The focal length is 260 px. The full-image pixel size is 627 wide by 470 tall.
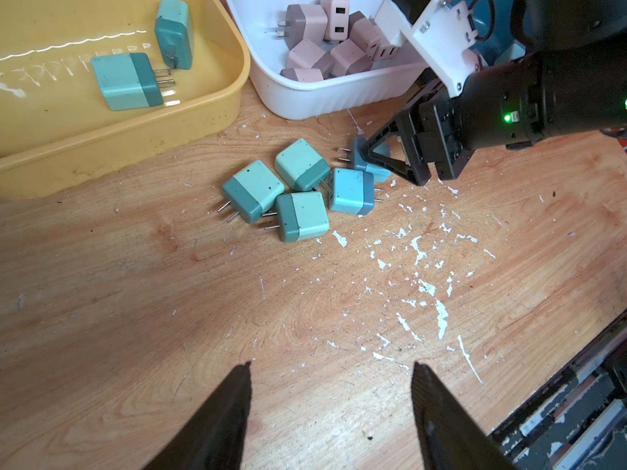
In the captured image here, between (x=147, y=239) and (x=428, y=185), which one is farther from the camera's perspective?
(x=428, y=185)

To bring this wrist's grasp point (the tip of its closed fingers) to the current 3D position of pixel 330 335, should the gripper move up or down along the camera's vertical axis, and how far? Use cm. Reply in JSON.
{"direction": "down", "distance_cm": 4.2}

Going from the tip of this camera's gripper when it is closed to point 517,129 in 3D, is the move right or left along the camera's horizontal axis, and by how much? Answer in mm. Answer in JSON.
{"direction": "right", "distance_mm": 138}

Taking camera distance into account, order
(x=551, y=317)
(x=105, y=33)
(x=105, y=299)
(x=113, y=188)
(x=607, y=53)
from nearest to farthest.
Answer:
(x=607, y=53), (x=105, y=299), (x=113, y=188), (x=105, y=33), (x=551, y=317)

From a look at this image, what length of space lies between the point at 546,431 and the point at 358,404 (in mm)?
226

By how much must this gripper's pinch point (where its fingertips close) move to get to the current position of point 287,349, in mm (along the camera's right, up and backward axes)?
(-28, -49, -147)

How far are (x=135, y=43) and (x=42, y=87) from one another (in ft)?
0.311

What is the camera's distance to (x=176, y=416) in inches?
8.38

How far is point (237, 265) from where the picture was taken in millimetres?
254

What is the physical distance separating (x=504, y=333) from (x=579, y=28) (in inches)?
11.20

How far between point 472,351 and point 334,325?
0.161 metres

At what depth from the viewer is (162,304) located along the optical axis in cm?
23.1

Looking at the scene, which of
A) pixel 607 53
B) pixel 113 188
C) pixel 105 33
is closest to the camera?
pixel 607 53

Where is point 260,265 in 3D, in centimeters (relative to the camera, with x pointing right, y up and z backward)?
(-5.0, -2.7, -25.9)

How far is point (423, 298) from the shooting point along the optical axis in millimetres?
288

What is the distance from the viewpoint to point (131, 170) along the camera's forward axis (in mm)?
256

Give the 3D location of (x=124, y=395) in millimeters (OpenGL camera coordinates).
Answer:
(-141, -113, -210)

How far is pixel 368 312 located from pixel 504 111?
19.8 centimetres

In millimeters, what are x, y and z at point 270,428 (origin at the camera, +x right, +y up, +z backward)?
(-35, -149, -224)

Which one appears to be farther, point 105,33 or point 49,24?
point 105,33

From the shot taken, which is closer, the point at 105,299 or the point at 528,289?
the point at 105,299

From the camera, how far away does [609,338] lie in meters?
0.337

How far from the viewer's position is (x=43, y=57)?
0.261 m

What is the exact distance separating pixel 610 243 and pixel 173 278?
60.9cm

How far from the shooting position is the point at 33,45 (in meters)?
0.257

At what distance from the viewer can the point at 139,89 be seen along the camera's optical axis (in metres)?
0.250

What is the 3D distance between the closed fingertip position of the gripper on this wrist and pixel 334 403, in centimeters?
17.2
